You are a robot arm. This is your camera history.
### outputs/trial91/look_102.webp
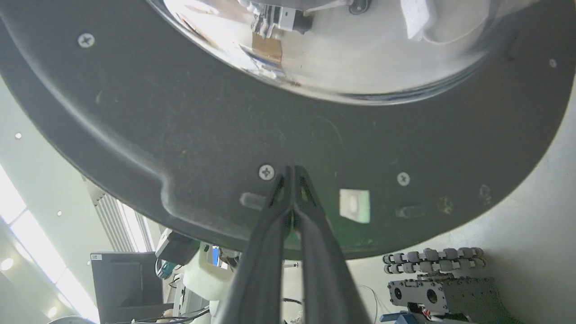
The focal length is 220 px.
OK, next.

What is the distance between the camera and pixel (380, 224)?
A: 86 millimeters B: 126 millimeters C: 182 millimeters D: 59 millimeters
B
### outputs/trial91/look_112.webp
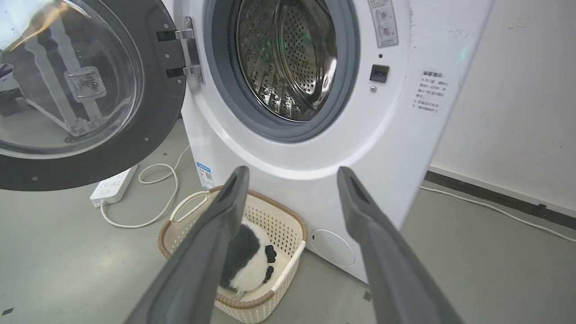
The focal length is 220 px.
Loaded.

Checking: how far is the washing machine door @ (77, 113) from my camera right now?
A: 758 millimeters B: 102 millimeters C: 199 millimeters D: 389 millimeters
D
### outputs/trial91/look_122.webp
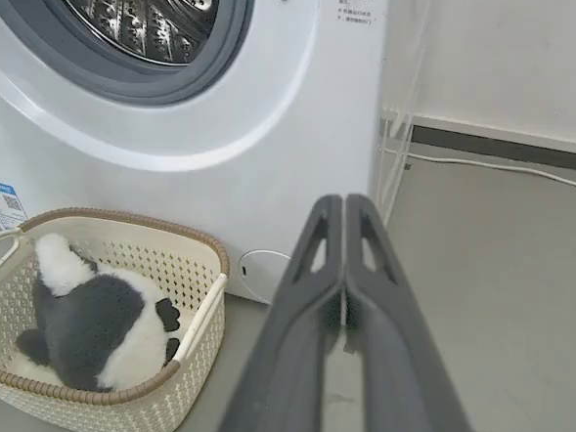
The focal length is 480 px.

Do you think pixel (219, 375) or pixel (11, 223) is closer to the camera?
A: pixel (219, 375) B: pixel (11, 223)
A
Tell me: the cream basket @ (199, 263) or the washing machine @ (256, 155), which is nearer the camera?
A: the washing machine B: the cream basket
A
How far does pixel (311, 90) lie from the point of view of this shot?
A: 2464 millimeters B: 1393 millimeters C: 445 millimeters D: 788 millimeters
C
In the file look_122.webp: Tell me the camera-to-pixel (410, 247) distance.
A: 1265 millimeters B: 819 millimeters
B
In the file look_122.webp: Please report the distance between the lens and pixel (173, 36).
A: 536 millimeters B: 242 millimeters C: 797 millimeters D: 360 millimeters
A
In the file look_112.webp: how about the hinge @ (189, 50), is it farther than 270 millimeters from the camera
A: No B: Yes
B
